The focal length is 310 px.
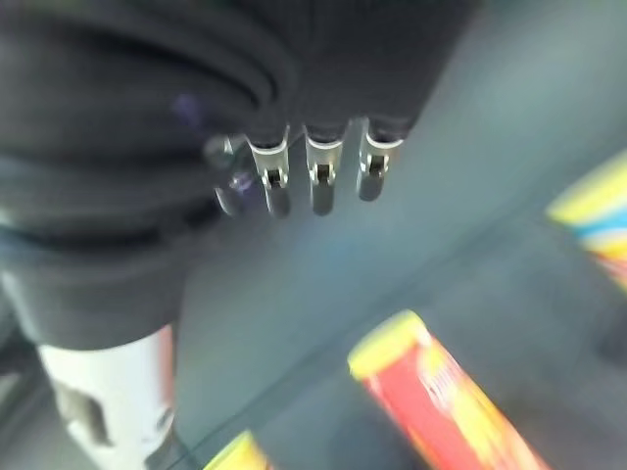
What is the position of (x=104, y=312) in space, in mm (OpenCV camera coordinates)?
(-51, 16, 81)

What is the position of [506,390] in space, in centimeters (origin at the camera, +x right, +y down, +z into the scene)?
(24.5, 16.4, 36.4)

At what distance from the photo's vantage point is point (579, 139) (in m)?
0.339

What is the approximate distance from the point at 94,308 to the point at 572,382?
1.521 ft

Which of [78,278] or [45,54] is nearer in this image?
[45,54]

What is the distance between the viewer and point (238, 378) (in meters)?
0.483

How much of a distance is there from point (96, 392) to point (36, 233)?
0.063 m

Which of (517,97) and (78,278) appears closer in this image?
(78,278)

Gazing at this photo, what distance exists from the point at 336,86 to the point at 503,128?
15.51 inches

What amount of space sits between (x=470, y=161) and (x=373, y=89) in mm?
371

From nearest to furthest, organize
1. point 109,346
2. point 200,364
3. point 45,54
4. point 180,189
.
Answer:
point 45,54 < point 180,189 < point 109,346 < point 200,364

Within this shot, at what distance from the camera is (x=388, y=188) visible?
40.5 centimetres

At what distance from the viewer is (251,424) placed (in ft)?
1.564

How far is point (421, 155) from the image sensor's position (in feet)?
1.288

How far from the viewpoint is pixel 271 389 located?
46.4cm

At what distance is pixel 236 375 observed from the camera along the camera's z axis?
0.483m

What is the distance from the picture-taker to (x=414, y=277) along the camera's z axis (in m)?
0.396
